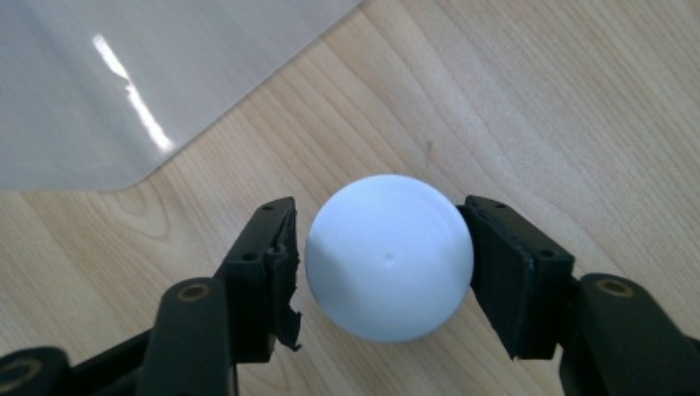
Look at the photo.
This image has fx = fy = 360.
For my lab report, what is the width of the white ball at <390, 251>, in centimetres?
Around 3.9 cm across.
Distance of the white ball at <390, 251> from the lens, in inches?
I'd estimate 3.3 in.
